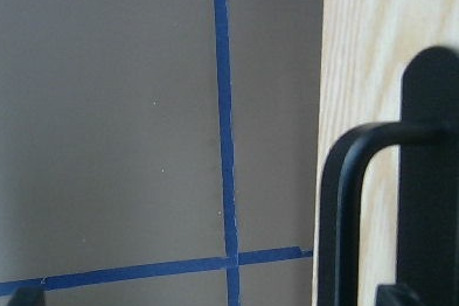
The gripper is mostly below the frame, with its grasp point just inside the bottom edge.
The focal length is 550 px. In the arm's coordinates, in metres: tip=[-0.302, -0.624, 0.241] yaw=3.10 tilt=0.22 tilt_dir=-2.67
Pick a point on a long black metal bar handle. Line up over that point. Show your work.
Long black metal bar handle: pixel (348, 160)
Where the gripper would land: (131, 194)
Gap right in the image ~ 0.035 m
Gap up in the image ~ 0.042 m
Image right, in the arm's axes = (cos(yaw), sin(yaw)) = (cos(3.10), sin(3.10)) = (-0.999, 0.042)
Image up, in the arm's axes = (-sin(yaw), cos(yaw)) = (-0.042, -0.999)
Move = gap right * image right + gap up * image up = 0.035 * (-0.999, 0.042) + 0.042 * (-0.042, -0.999) = (-0.037, -0.040) m
New position = tip + move = (-0.302, -0.624) + (-0.037, -0.040) = (-0.339, -0.664) m
Length of the move = sqrt((-0.037)**2 + (-0.040)**2) = 0.054 m
Lined up before the move (within 0.02 m)? 0.054 >= 0.02, so no
